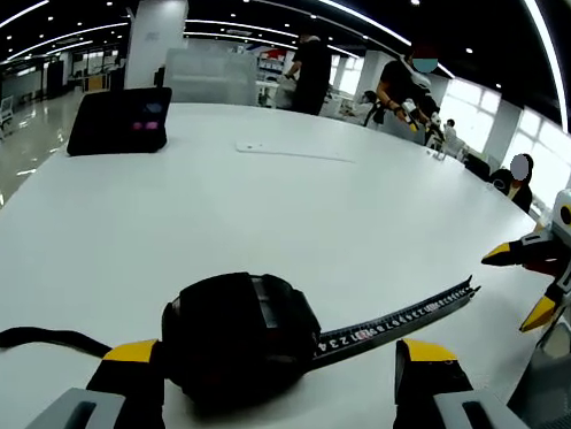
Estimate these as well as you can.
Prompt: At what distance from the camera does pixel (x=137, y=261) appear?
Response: Roughly 21.5cm.

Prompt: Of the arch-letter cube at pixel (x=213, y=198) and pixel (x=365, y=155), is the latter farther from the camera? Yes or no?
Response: Arch-letter cube not found.

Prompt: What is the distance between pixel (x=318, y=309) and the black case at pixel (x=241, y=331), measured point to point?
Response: Roughly 13.8cm.

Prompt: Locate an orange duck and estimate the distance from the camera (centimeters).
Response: No orange duck in view.

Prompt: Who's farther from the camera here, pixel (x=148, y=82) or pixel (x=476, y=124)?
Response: Pixel (x=476, y=124).

